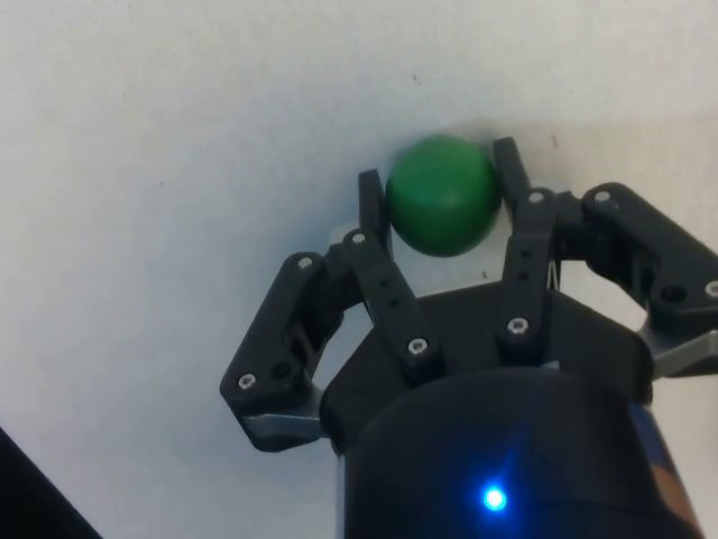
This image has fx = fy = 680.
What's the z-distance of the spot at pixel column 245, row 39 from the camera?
The camera is 0.243 metres from the spot at pixel column 245, row 39.
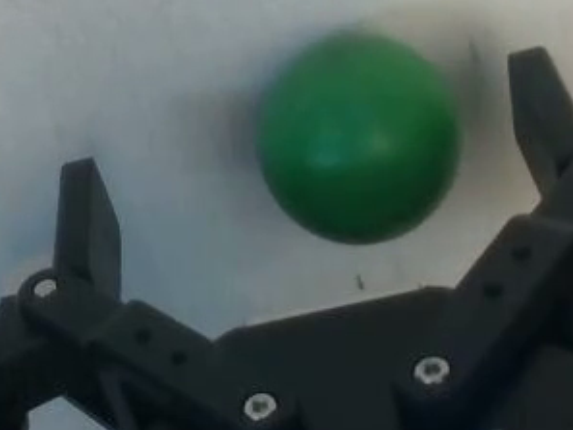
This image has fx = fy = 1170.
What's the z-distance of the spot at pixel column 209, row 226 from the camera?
The camera is 0.294 metres from the spot at pixel column 209, row 226.
